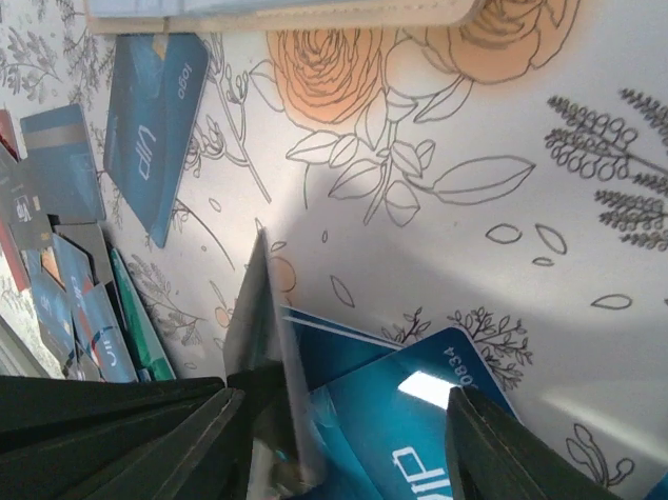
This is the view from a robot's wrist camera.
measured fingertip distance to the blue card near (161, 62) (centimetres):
12.6
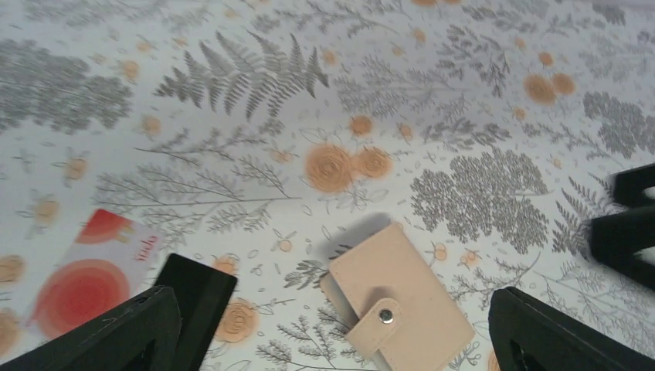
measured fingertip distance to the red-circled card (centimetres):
21.1
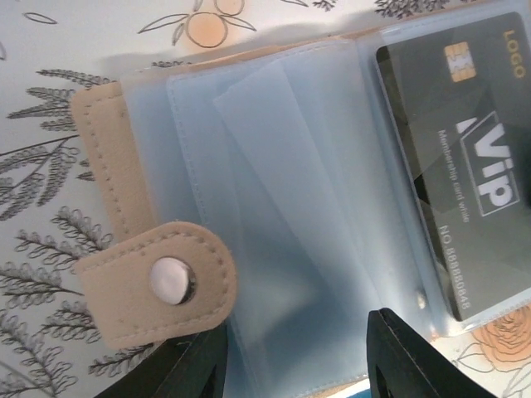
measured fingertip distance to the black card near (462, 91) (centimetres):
8.4
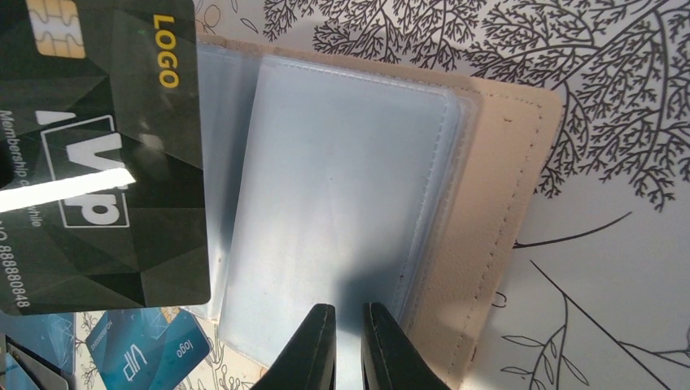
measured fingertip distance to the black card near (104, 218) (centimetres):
7.1
